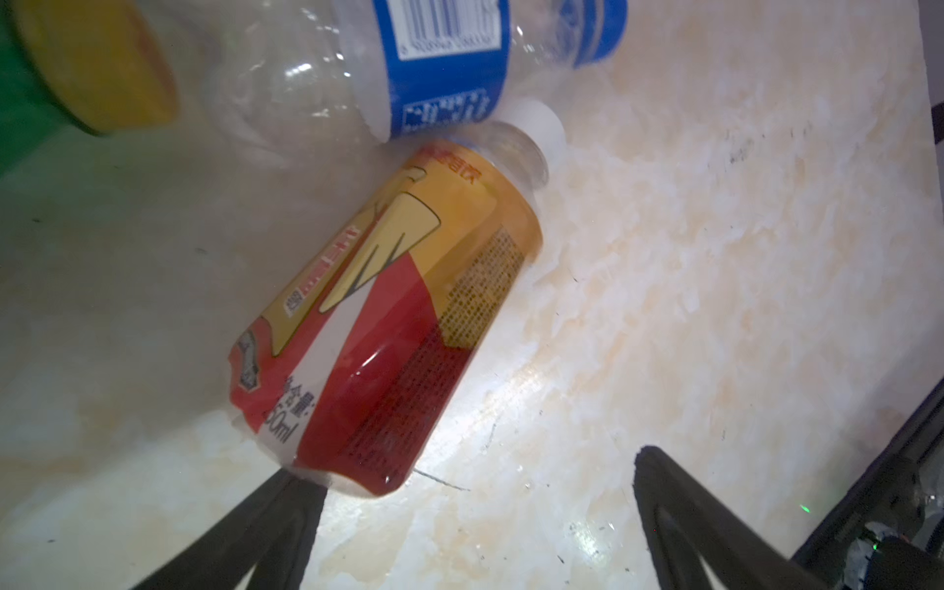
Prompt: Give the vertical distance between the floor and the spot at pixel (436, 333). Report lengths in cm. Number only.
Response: 6.2

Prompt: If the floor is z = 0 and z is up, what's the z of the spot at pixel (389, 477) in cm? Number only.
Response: 6.3

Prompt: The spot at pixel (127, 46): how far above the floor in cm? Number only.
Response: 4.1

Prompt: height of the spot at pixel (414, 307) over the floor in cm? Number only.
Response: 6.2

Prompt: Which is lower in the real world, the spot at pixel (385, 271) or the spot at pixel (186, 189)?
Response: spot at pixel (186, 189)

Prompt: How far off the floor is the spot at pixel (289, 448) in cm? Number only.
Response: 6.6

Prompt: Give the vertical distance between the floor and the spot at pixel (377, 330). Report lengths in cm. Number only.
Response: 6.3

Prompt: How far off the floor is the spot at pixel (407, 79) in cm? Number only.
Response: 5.0

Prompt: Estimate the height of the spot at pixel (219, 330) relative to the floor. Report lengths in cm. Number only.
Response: 0.0

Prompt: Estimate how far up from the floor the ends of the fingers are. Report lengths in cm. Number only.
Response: 6.2

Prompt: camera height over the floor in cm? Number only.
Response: 14.8

